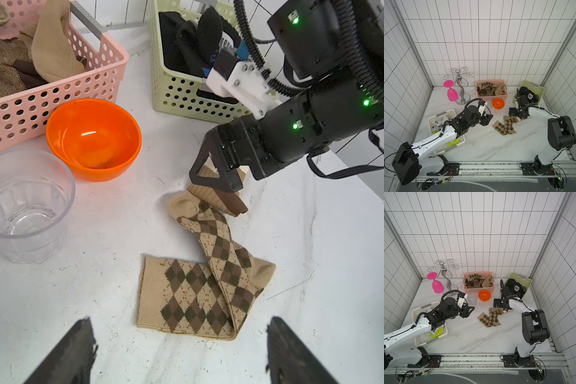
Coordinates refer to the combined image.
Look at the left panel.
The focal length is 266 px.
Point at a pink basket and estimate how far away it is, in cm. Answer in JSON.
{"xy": [122, 59], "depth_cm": 36.4}
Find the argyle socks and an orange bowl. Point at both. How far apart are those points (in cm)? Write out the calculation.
Argyle socks: pixel (188, 296), depth: about 30.5 cm
Orange bowl: pixel (93, 136), depth: about 36.3 cm
Gap across the image: about 22.0 cm
Depth gap = 36.3 - 30.5 = 5.8 cm
Total distance = sqrt(gap across the image^2 + depth gap^2) = sqrt(22.0^2 + 5.8^2) = 22.8 cm
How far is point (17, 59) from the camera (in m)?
0.335
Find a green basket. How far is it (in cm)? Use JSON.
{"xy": [172, 91], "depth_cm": 42.3}
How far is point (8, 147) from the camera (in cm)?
33.7
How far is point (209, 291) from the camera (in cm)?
31.9
